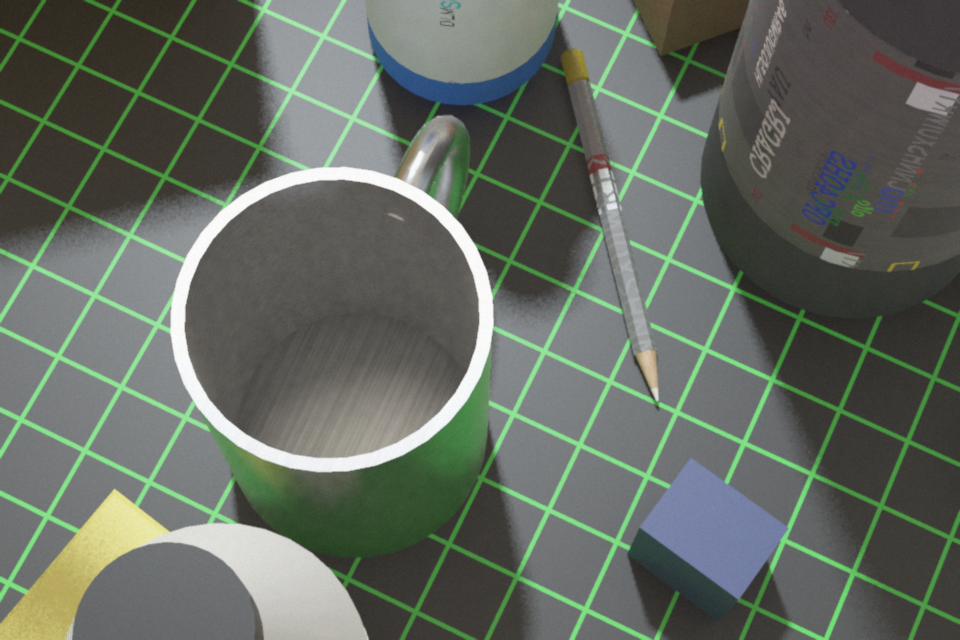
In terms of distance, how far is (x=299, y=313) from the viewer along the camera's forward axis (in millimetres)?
488

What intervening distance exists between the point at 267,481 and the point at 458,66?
153mm

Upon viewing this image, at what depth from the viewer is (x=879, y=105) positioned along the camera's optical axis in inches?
15.10

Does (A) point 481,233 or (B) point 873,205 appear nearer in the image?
(B) point 873,205

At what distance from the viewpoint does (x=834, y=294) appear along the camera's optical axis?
48.9cm

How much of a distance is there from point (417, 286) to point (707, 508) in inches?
3.87

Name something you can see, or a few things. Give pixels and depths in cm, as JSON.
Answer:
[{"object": "mug", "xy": [345, 347], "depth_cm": 49.7}, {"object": "pencil", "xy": [611, 215], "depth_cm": 50.8}]

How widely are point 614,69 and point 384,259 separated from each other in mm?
120

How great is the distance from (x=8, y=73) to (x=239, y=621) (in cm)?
29.9

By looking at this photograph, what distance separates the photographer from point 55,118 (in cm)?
52.4

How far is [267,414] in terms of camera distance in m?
0.49

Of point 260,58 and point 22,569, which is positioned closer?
point 22,569

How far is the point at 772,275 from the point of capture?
49.6 cm

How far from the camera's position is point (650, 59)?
0.53 metres

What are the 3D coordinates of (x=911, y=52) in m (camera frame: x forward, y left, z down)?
(0.359, -0.091, -0.057)

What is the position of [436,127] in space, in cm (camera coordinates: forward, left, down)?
(43.0, 1.1, -4.9)

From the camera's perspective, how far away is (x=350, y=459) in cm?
38.5

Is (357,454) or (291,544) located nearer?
(291,544)
